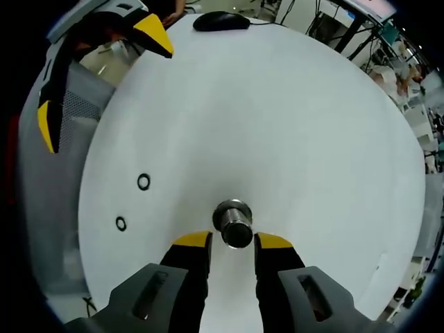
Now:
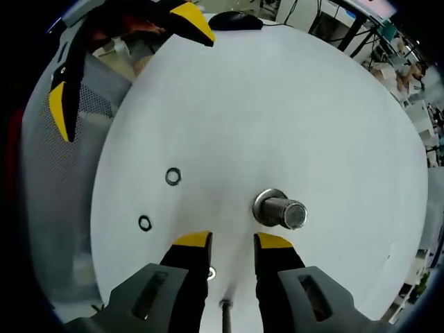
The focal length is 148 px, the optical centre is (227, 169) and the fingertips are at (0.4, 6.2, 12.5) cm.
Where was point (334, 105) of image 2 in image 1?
[327, 107]
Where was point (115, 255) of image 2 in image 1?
[98, 251]
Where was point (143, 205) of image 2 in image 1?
[120, 207]
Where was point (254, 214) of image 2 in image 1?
[214, 222]
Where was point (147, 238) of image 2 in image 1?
[123, 237]
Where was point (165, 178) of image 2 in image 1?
[137, 182]
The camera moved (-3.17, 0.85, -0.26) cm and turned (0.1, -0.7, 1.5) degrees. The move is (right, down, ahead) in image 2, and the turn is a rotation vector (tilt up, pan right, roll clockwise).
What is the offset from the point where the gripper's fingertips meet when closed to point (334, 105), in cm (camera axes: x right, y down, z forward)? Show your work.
Match in image 1: (327, 107)
Lens distortion: too large to triangulate
Depth ≈ 16.7 cm
Right of the camera ≈ 16.7 cm
Down from the camera ≈ -10.1 cm
From the fingertips = (right, down, depth) - fingertips = (16.7, -10.1, 16.7) - (0.4, 6.2, 12.5) = (16.3, -16.3, 4.2) cm
Between the fingers? no
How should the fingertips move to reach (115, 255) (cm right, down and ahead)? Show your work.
Match in image 1: (98, 251)
Lens distortion: too large to triangulate
Depth ≈ 13.4 cm
Right of the camera ≈ -15.6 cm
Down from the camera ≈ 12.0 cm
From the fingertips = (right, down, depth) - fingertips = (-15.6, 12.0, 13.4) - (0.4, 6.2, 12.5) = (-16.0, 5.8, 0.9) cm
Between the fingers? no
